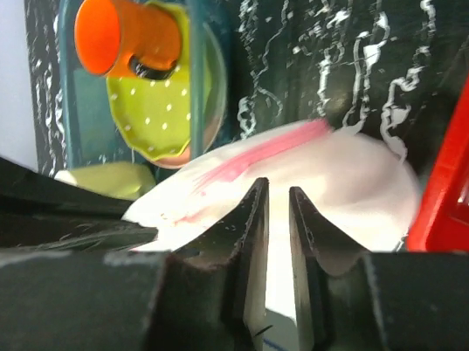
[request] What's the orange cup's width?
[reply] about 8 cm
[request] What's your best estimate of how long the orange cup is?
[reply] about 12 cm
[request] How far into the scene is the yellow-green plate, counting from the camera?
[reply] about 46 cm
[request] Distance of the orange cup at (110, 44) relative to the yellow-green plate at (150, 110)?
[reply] about 10 cm
